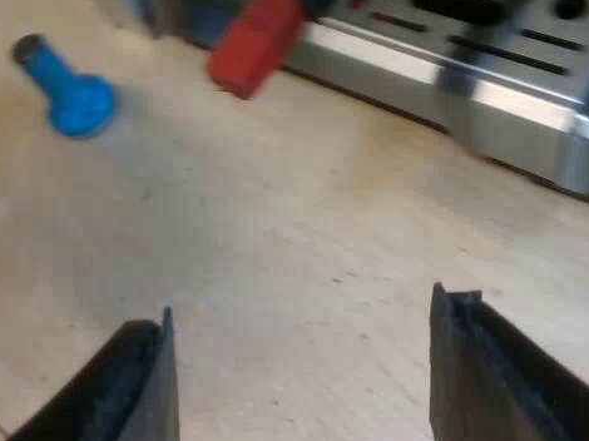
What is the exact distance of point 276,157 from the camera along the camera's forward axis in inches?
18.98

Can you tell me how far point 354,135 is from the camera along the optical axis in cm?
47.4

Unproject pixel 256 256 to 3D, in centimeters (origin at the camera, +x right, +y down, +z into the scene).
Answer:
(-2.3, 2.1, 45.1)

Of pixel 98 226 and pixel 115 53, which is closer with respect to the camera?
pixel 98 226

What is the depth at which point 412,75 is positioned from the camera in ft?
1.357

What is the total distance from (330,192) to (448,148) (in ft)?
0.241

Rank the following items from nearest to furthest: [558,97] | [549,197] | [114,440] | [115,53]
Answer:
[114,440] → [558,97] → [549,197] → [115,53]

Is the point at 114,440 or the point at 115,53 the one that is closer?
the point at 114,440

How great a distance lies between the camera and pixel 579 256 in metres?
0.398

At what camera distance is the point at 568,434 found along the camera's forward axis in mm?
84

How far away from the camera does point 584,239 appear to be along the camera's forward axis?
40.1 cm

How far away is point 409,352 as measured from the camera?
1.303ft

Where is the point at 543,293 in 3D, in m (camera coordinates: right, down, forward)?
(0.126, 0.037, 0.394)

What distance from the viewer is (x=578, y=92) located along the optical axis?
1.211 feet

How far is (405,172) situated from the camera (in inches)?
17.77

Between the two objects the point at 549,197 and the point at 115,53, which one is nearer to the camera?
the point at 549,197

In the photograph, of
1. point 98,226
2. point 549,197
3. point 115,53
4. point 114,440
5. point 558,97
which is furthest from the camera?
point 115,53

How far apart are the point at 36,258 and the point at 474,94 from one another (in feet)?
0.950

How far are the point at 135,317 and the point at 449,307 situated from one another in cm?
35.2

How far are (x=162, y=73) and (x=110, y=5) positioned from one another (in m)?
0.062

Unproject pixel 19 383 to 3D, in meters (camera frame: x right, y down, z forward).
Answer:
(-0.160, 0.095, 0.449)

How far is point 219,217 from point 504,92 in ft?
0.604
